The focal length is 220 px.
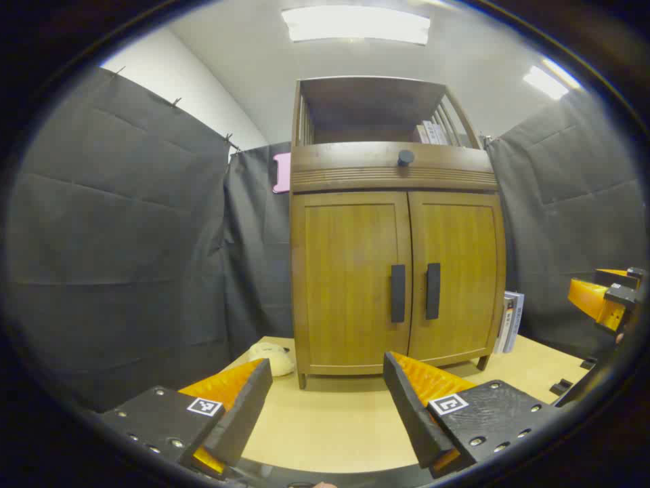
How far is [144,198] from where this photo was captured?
0.779m

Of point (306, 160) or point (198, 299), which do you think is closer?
point (306, 160)

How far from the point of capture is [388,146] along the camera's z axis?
0.505 meters

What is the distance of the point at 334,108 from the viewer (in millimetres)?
798

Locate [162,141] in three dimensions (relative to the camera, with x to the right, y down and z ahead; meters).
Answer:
(-0.928, -0.682, 0.854)

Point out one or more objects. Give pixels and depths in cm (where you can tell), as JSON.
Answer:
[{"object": "shoe cabinet", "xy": [395, 271], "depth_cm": 46.8}, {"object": "table", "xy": [328, 428]}, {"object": "round knob", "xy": [405, 157], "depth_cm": 48.2}]

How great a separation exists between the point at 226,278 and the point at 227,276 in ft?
0.053

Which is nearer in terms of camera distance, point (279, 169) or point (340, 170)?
point (340, 170)

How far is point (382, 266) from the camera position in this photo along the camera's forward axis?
488 mm

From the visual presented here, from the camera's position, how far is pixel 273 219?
131.7 centimetres

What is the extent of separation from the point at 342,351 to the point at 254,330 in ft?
3.179

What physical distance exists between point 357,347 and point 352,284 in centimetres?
18.6

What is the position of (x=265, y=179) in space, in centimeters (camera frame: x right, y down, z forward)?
(-39.0, -48.9, 134.4)

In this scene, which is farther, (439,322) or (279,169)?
(279,169)

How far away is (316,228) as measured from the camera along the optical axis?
1.631 feet

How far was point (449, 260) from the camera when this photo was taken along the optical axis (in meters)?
0.461

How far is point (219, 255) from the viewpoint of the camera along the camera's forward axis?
1.312m

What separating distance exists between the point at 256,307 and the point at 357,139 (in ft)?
3.951
